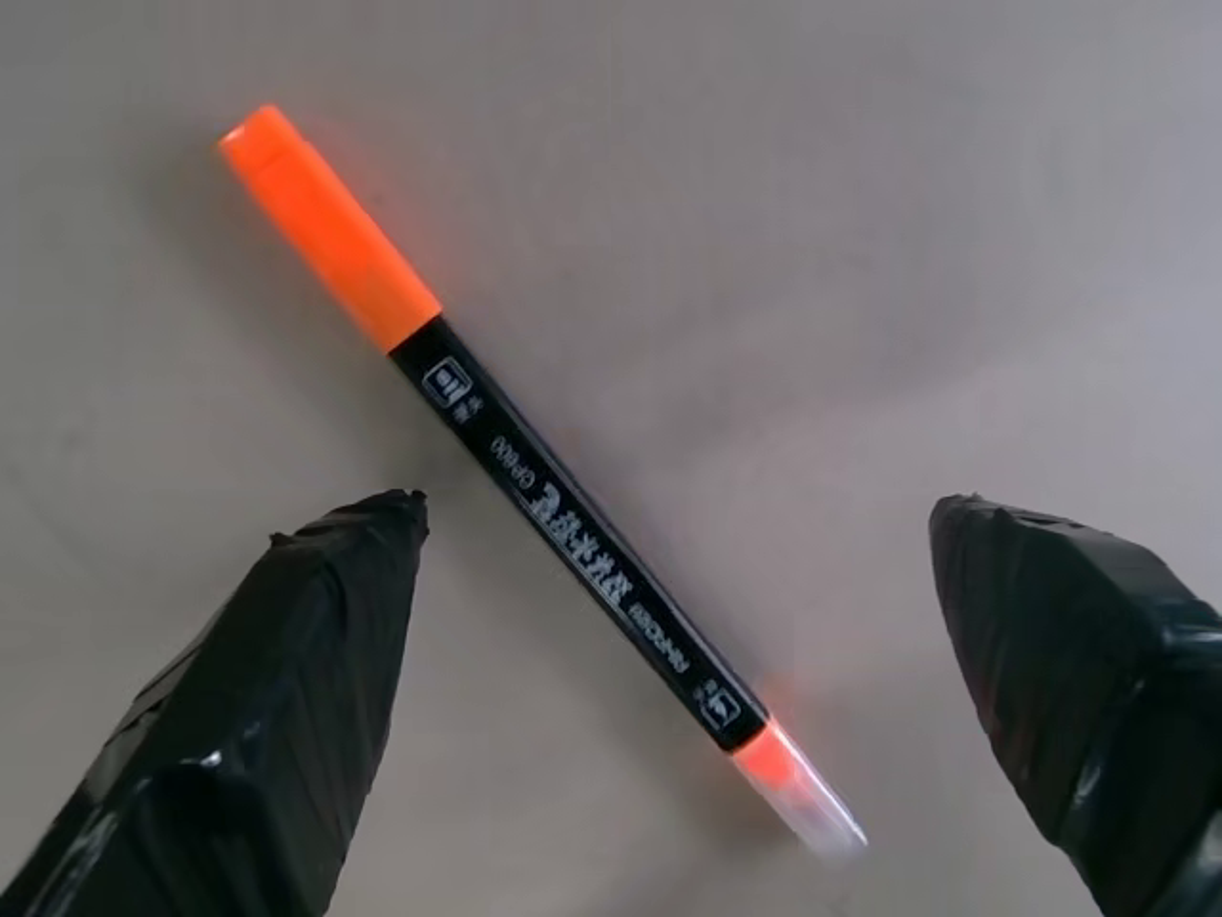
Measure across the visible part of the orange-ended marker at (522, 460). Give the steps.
Real size ≈ 14.9 cm
Edges: (240, 122), (848, 849)
Size in pixels = √((848 − 240)² + (849 − 122)²) = 948 px
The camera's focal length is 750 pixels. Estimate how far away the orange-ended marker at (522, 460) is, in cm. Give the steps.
Distance = focal length × real size ÷ size in pixels = 750 × 14.9 ÷ 948 = 11.8 cm
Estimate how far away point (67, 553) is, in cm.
10.5
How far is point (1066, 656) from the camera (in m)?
0.070
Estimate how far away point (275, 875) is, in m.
0.060
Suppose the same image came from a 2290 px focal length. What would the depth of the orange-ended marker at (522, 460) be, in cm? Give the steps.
Distance = focal length × real size ÷ size in pixels = 2290 × 14.9 ÷ 948 = 36.0 cm
